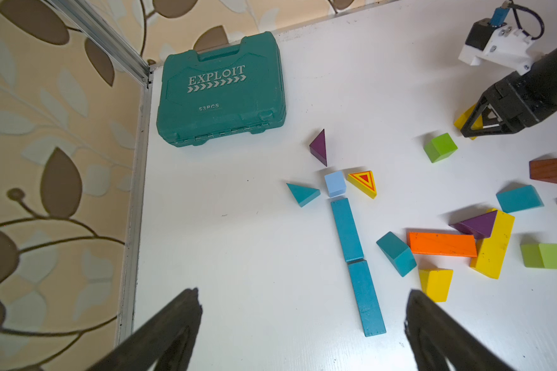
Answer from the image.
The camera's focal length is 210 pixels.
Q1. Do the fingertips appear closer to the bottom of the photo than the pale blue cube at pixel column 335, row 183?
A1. yes

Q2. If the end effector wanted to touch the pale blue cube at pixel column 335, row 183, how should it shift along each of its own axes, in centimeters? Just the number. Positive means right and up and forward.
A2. 5.2, -7.0, 24.1

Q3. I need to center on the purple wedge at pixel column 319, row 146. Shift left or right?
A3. right

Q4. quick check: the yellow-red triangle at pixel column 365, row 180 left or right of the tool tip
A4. right

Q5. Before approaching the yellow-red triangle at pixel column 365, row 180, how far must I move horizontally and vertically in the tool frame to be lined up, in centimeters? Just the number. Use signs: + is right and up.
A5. 10.1, -6.5

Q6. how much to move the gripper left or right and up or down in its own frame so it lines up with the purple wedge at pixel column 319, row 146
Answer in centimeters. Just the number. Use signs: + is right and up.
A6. 2.9, -2.8

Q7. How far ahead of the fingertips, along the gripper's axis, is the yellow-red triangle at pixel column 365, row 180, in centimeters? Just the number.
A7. 24.0

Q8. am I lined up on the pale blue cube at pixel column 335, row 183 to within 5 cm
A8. no

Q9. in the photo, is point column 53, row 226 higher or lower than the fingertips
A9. higher

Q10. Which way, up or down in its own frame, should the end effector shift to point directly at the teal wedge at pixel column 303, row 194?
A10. down

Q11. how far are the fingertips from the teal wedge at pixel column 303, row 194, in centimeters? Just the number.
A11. 25.2

